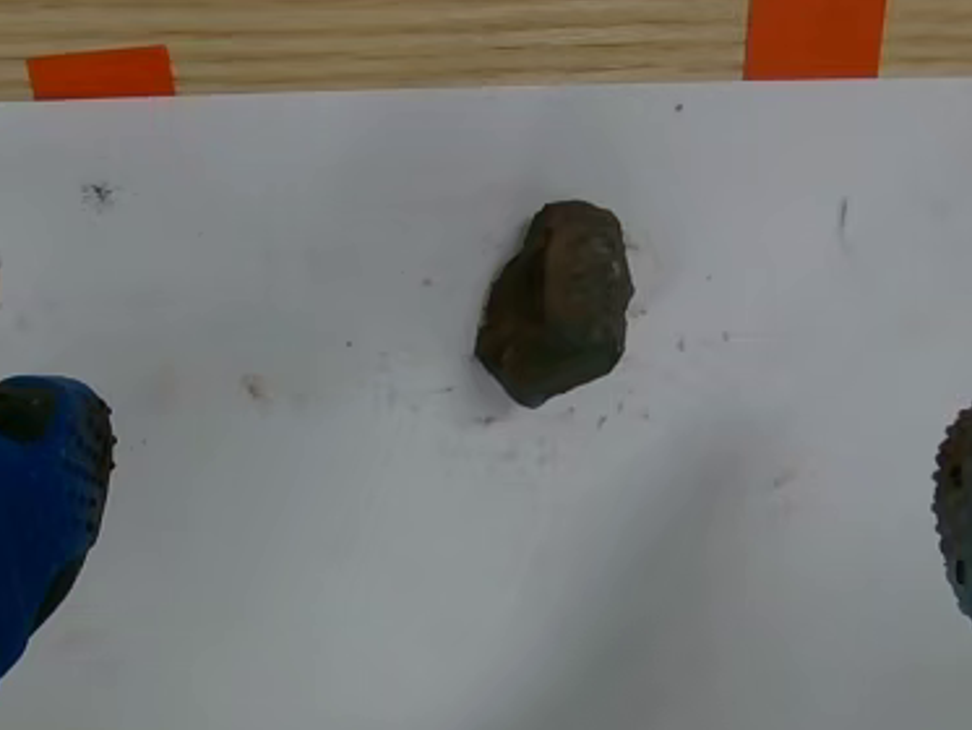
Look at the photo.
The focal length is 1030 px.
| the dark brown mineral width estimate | 0.8 in. |
